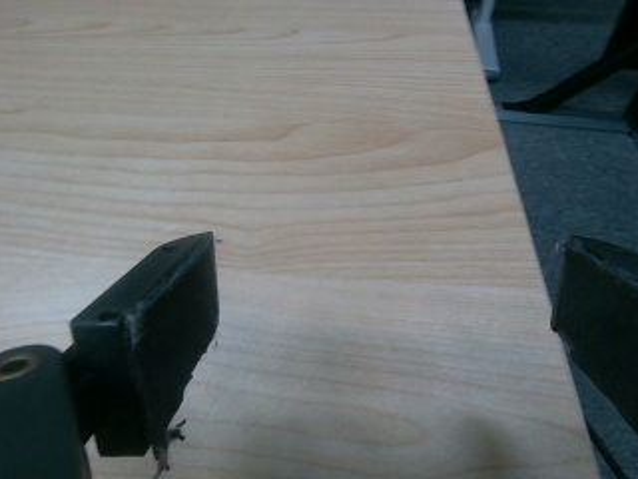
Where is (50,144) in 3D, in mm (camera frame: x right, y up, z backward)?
(-118, 42, -196)

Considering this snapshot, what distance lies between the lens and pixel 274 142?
195 mm

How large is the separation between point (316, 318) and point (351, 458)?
42mm

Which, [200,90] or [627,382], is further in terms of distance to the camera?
[200,90]

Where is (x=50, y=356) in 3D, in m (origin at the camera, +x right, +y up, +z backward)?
(-0.039, -0.017, -0.065)

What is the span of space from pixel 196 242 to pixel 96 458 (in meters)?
0.051

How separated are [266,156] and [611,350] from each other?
147 mm

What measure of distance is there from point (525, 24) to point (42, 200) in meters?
1.832

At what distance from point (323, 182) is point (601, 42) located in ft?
5.828

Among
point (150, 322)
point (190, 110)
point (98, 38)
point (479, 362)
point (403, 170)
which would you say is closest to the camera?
point (150, 322)

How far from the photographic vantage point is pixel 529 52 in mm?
1434

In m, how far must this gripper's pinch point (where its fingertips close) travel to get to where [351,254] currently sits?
0.041

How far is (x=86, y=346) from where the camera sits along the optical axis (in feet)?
0.212

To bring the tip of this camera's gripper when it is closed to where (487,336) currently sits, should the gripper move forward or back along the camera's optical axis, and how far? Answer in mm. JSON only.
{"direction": "forward", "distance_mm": 19}

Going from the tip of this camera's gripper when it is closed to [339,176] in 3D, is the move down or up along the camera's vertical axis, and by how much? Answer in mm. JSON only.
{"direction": "up", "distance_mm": 32}

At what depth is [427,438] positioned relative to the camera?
0.367 feet

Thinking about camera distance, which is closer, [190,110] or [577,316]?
[577,316]

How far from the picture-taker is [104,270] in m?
0.150

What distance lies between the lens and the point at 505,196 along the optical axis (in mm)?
170

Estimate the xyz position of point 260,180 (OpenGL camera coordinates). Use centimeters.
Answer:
(-2.4, 2.4, -17.9)

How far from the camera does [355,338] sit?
0.430 feet

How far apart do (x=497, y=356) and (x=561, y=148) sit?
1.226 m

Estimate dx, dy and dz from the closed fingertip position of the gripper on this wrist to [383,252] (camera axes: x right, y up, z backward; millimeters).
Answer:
(8, 2, -41)

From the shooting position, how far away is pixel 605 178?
107.2cm

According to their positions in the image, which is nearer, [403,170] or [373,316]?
[373,316]

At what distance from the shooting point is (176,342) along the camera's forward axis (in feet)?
0.256

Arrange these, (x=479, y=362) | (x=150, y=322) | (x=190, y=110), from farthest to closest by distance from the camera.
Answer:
(x=190, y=110) → (x=479, y=362) → (x=150, y=322)
